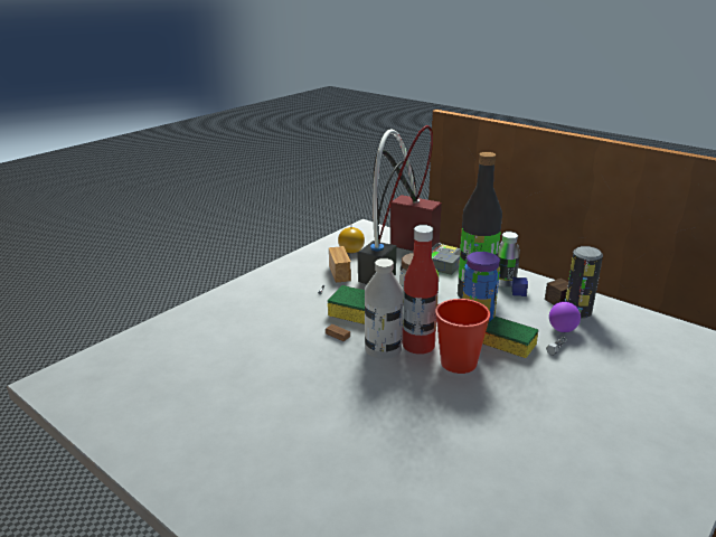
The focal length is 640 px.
> Work out how far the ball at [564, 317] is from the camera's viewpoint. Roughly is fine.
Approx. 1.2 metres
> how far is it the cube at [556, 291] to the spot at pixel [378, 340]
Roughly is fine.
Approx. 0.4 metres
> How long would a straight line from the spot at pixel [596, 200] to the jar at [482, 280] be? Roughly is fine.
Approx. 0.6 metres
> Please report the distance between the lens and the spot at pixel [460, 297]. Roughly is fine.
Approx. 1.3 metres
> Using depth, how far is the box at [445, 258] from the ball at [564, 317]? Roughly is fine.
Approx. 0.3 metres
> How far from the camera would you say the spot at pixel [596, 200] is? Roughly is fine.
Approx. 1.6 metres
